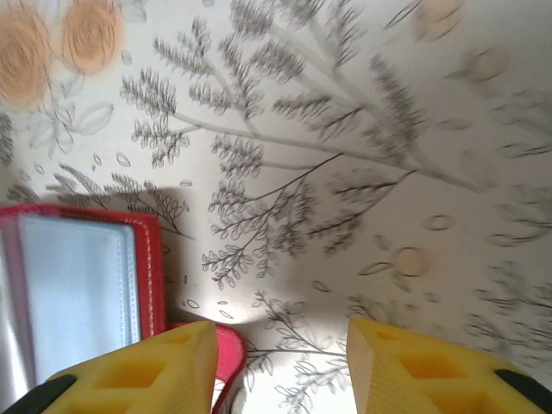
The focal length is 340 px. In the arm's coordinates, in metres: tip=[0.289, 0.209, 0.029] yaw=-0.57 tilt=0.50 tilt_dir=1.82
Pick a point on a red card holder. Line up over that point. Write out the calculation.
Red card holder: at (144, 224)
Going straight down, the gripper lands at: (302, 309)
Offset right in the picture ~ -0.049 m
Offset up in the picture ~ 0.029 m
Picture right, in the arm's axes = (cos(yaw), sin(yaw)) = (cos(-0.57), sin(-0.57)) = (0.842, -0.540)
Picture up, in the arm's axes = (-sin(yaw), cos(yaw)) = (0.540, 0.842)
Move = offset right * picture right + offset up * picture up = -0.049 * (0.842, -0.540) + 0.029 * (0.540, 0.842) = (-0.026, 0.051) m
Goal = tip + move = (0.289, 0.209) + (-0.026, 0.051) = (0.263, 0.260) m
Length of the move = sqrt((-0.026)**2 + 0.051**2) = 0.057 m
Already lined up (within 0.02 m)? 0.057 >= 0.02, so no
